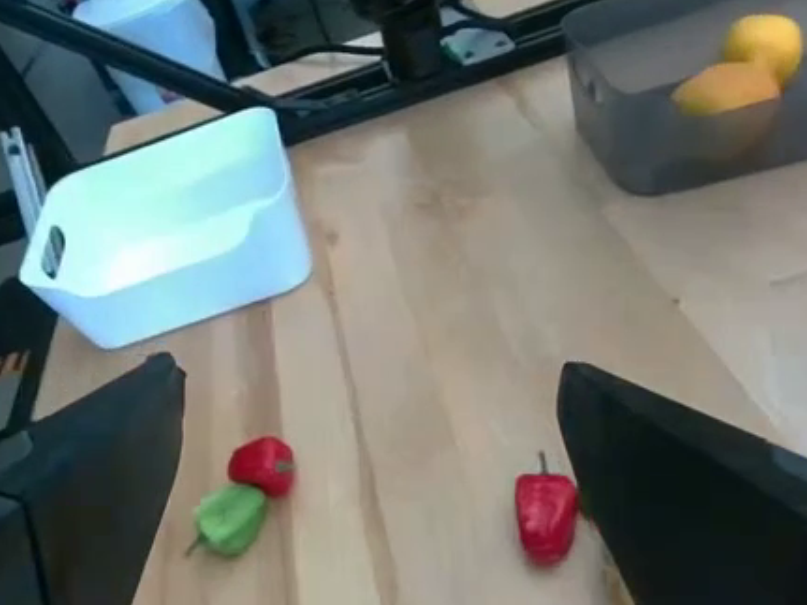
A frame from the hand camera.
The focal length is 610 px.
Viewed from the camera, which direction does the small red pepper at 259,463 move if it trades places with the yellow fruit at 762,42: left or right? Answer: Right.
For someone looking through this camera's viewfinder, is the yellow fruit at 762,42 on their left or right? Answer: Right.
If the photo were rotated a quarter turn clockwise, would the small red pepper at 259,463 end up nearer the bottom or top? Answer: Top.
